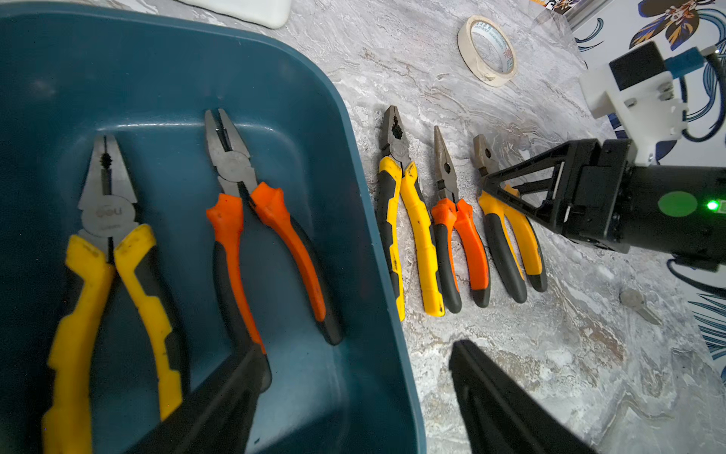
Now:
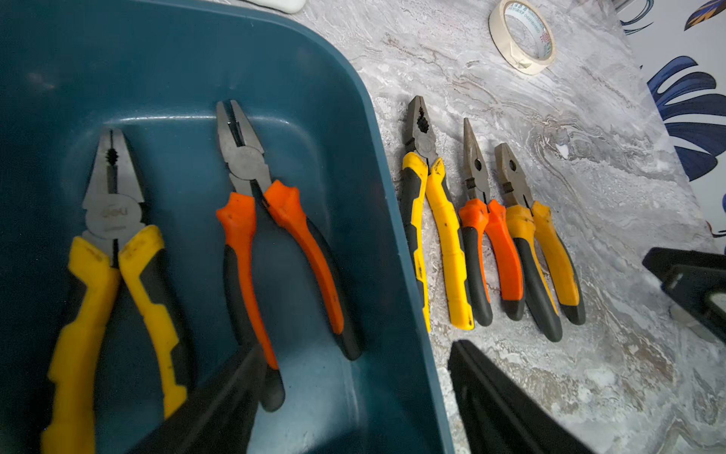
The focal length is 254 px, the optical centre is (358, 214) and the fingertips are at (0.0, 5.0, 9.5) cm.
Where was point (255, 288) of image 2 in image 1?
[243, 281]
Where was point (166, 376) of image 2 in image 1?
[160, 362]
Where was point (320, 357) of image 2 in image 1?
[304, 344]
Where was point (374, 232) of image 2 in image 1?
[352, 228]
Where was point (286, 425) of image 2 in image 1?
[273, 408]
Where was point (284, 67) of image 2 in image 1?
[268, 79]
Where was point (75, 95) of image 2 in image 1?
[69, 104]
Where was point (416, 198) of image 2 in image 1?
[392, 198]
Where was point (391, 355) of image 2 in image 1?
[370, 341]
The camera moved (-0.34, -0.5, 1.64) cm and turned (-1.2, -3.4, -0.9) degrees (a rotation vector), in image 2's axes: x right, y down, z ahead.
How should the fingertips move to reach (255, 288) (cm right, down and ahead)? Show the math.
In image 1: (243, 281)
Lens distortion: small
With the camera's turn undone = (243, 281) rotated by (1.2, 3.4, 0.9) degrees = (260, 272)
Shift in y = 272 - 288 = -16 px
Pixels from centre = 272 - 214 = 58 px
Depth = (focal length * move down - pixels from centre * move ahead) / shift = (254 * (-0.5) - 58 * 1.64) / (-16) = (-127 - 95.12) / (-16) = -222.12 / (-16) = 13.9 cm
Right of the camera: about -5.6 cm
Down from the camera: about 3.8 cm
From the fingertips = (right, down, depth) - fingertips = (-5.6, 3.8, 13.9) - (0.0, 5.0, 9.5) = (-5.6, -1.2, 4.4) cm
Between the fingers? no
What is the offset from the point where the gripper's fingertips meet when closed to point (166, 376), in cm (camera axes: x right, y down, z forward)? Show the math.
In image 1: (160, 362)
Lens distortion: small
With the camera's turn undone = (160, 362) rotated by (1.2, 3.4, 0.9) degrees = (183, 346)
Shift in y = 346 - 376 = -30 px
Pixels from centre = 346 - 214 = 132 px
Depth = (focal length * move down - pixels from centre * move ahead) / shift = (254 * (-0.5) - 132 * 1.64) / (-30) = (-127 - 216.48) / (-30) = -343.48 / (-30) = 11.4 cm
Right of the camera: about -8.6 cm
Down from the camera: about 6.8 cm
From the fingertips = (right, down, depth) - fingertips = (-8.6, 6.8, 11.4) - (0.0, 5.0, 9.5) = (-8.6, 1.8, 1.9) cm
Between the fingers? no
